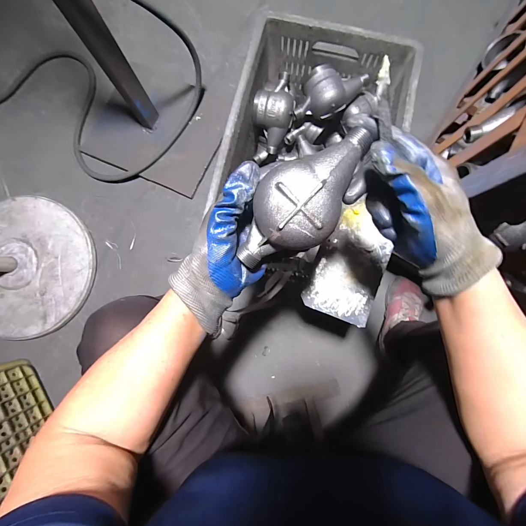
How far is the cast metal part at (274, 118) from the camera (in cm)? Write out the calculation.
Endpoints: (279, 75), (278, 147)
True size ≈ 16.3 cm
Size in the image = √((279 - 278)² + (147 - 75)²) = 72 px
Focal length ≈ 280 px
Depth = focal length × true size / size in the image = 280 × 16.3 / 72 = 63.4 cm
